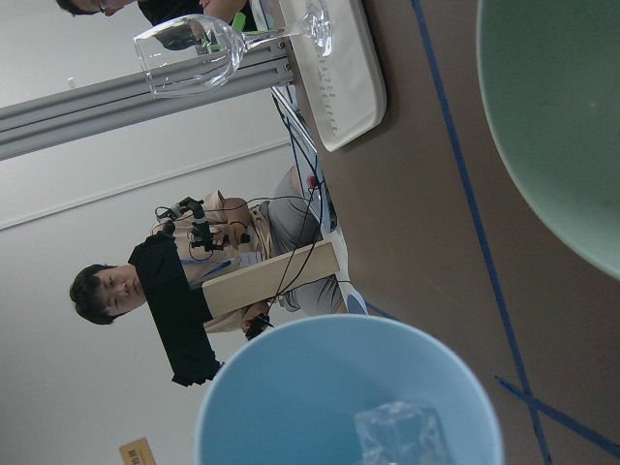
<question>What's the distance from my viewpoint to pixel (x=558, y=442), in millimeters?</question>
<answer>About 318 millimeters from the camera.</answer>
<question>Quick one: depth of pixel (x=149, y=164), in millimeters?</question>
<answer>2484 millimeters.</answer>
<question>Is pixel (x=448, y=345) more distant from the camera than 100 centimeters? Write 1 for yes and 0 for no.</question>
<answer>0</answer>
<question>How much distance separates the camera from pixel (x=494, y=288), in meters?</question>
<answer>Close to 0.333 meters.</answer>
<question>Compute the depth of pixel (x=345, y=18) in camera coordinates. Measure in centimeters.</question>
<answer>Maybe 42.7 centimeters.</answer>
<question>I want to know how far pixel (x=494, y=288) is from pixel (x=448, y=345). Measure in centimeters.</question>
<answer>I get 14.2 centimeters.</answer>
